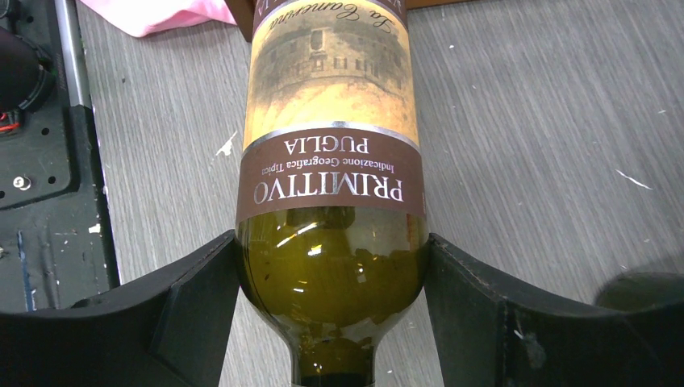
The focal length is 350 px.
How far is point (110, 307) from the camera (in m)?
0.070
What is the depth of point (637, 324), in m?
0.043
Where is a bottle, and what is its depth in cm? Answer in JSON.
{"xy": [331, 233], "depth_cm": 10.3}
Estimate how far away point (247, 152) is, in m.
0.126
